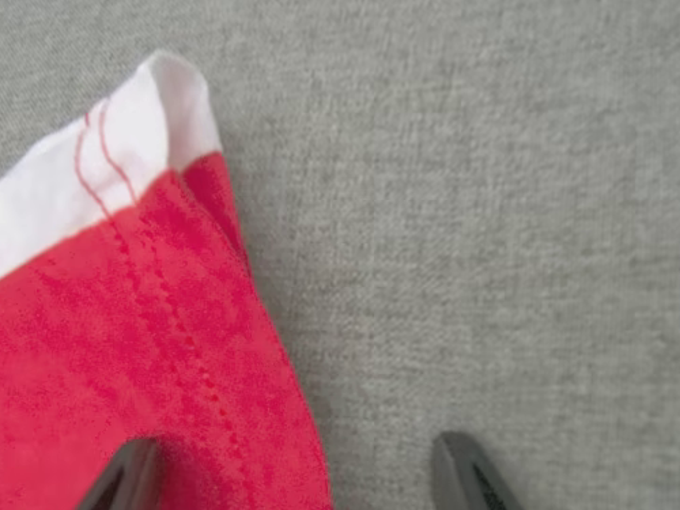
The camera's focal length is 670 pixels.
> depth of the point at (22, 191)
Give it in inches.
approximately 5.2 in
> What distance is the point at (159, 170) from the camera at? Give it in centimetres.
approximately 11.8 cm
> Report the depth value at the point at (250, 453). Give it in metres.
approximately 0.095 m
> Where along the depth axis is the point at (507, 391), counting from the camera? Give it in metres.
approximately 0.086 m
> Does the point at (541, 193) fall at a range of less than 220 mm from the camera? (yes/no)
yes
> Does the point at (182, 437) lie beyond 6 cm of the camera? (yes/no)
yes
